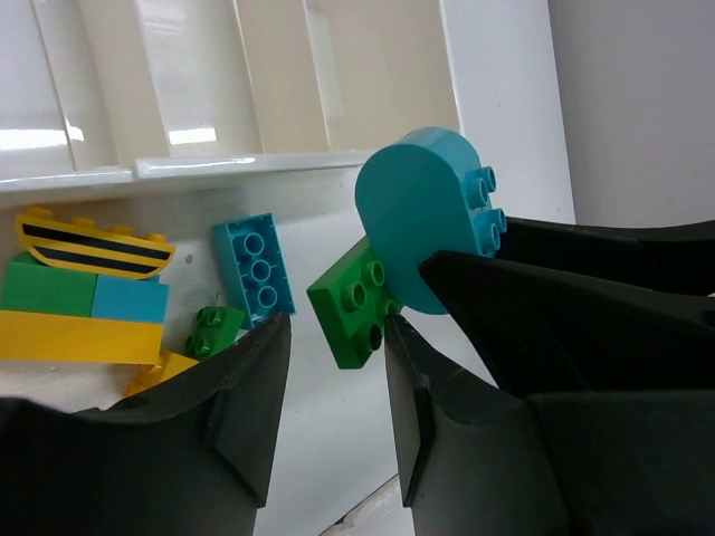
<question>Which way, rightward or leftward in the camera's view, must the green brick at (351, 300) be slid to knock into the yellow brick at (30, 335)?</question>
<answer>leftward</answer>
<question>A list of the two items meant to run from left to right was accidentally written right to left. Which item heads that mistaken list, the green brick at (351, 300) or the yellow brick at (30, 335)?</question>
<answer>the green brick</answer>
